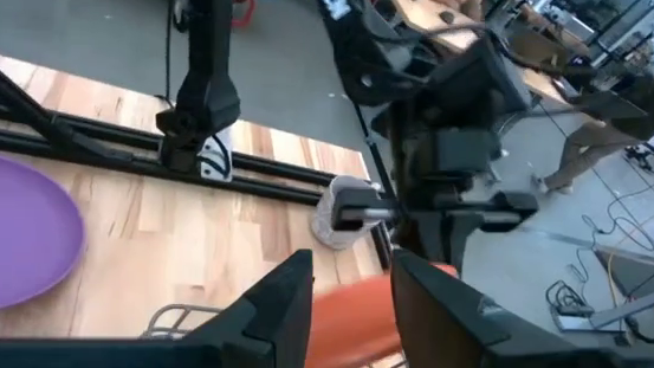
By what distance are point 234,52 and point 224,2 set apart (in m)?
1.964

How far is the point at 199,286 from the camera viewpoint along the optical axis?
0.491 meters

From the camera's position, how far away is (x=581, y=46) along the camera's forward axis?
110.07 inches

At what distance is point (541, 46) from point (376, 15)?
7.615 ft

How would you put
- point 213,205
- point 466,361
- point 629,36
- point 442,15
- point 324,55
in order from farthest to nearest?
point 629,36, point 324,55, point 442,15, point 213,205, point 466,361

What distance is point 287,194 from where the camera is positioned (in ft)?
2.147

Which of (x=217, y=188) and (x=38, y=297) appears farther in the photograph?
(x=217, y=188)

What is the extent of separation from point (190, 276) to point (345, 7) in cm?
37.2

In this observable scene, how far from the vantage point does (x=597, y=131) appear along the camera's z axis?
261.9 centimetres

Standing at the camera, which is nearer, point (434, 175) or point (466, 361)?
point (466, 361)

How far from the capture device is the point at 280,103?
2172mm

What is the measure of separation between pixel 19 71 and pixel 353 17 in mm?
539

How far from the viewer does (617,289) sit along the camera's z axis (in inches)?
105.36

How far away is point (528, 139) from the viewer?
12.111 feet

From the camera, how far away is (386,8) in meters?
2.789

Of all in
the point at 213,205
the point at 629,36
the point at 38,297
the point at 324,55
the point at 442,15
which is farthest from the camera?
the point at 629,36

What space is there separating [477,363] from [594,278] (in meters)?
3.202

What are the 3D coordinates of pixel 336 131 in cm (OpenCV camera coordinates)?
(5.5, -30.5, 226.3)

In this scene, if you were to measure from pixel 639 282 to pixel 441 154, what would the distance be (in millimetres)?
3437

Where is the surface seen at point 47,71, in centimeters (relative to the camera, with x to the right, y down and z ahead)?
(-44.4, -17.9, 59.5)

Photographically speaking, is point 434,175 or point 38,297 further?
point 38,297

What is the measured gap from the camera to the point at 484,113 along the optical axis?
336mm

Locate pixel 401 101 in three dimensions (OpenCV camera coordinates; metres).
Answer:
(0.072, -0.080, 0.372)
